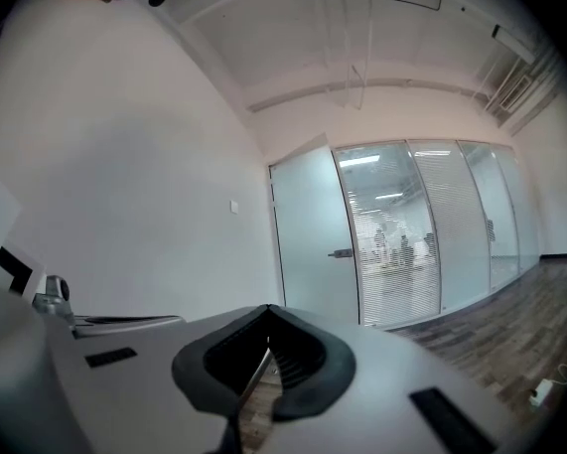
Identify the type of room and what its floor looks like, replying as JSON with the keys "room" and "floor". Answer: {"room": "office", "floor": "dark wood-look planks"}
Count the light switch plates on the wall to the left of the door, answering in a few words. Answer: Just one
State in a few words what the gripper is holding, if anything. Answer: Nothing
Along the camera's optical axis, how much farther is point (300, 99) than point (248, 291)? Reply in plain English. Answer: Depth-wise, point (300, 99) exceeds point (248, 291) by 0.99 m.
Depth of the lever handle seen at (342, 254) from the viewer? Reply in plain English. Answer: From the lens, the lever handle seen at (342, 254) is about 1.36 m away.
